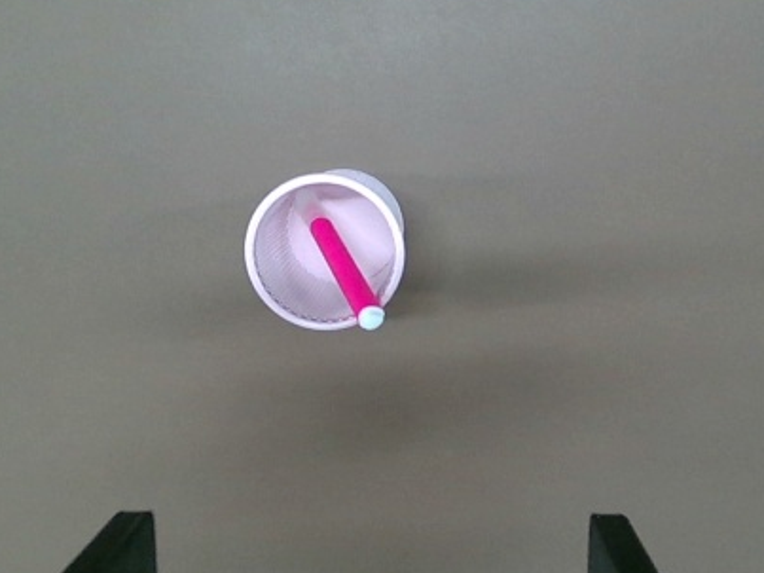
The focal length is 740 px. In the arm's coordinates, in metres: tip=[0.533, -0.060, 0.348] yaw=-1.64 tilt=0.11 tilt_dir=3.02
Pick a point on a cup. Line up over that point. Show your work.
Cup: at (281, 287)
Spot straight below the gripper: (405, 269)
Gap right in the picture: about -0.075 m
Gap up in the picture: about -0.013 m
Picture right, in the arm's axes = (cos(yaw), sin(yaw)) = (cos(-1.64), sin(-1.64)) = (-0.069, -0.998)
Picture up, in the arm's axes = (-sin(yaw), cos(yaw)) = (0.998, -0.069)
Move = gap right * picture right + gap up * picture up = -0.075 * (-0.069, -0.998) + (-0.013) * (0.998, -0.069) = (-0.008, 0.076) m
Goal = tip + move = (0.533, -0.060) + (-0.008, 0.076) = (0.525, 0.016) m
Distance to move = sqrt((-0.008)^2 + 0.076^2) = 0.076 m
Lined up to begin with (within 0.02 m)? 0.076 >= 0.02, so no
